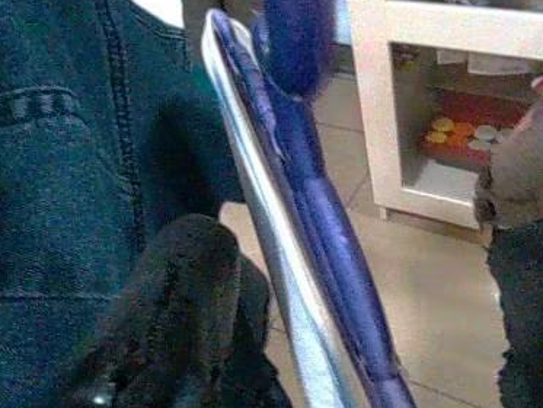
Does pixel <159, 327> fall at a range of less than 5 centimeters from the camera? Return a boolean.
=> false
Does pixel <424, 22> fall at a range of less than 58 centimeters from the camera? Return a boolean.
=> false
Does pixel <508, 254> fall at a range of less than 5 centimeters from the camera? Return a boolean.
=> false
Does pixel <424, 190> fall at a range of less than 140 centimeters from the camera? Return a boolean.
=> true
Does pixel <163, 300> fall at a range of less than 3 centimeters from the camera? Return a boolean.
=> false
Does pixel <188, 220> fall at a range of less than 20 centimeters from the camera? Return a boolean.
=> true
